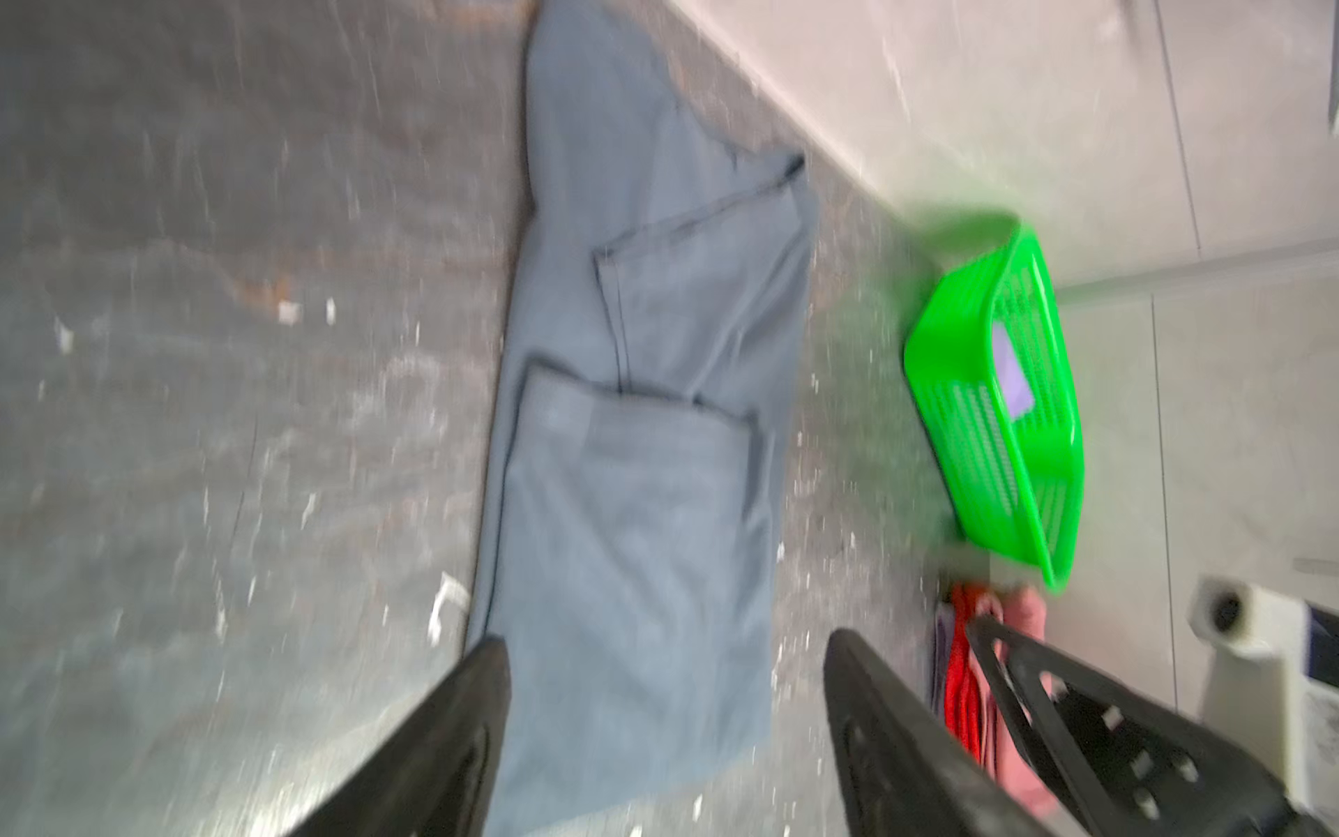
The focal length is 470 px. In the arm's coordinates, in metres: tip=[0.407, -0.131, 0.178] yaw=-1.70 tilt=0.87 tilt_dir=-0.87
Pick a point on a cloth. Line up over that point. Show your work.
Cloth: at (630, 530)
Where the gripper would land: (444, 555)
Gap right in the picture ≈ 0.106 m
Gap up in the picture ≈ 0.003 m
Picture right, in the arm's axes = (cos(yaw), sin(yaw)) = (cos(-1.70), sin(-1.70)) = (-0.129, -0.992)
Picture up, in the arm's axes = (-sin(yaw), cos(yaw)) = (0.992, -0.129)
Move = gap right × picture right + gap up × picture up = 0.106 × (-0.129, -0.992) + 0.003 × (0.992, -0.129) = (-0.011, -0.106) m
New position = tip + move = (0.407, -0.131) + (-0.011, -0.106) = (0.396, -0.237) m
Length of the move = √((-0.011)² + (-0.106)²) = 0.107 m
Lined up to begin with (within 0.02 m)? 0.107 ≥ 0.02, so no
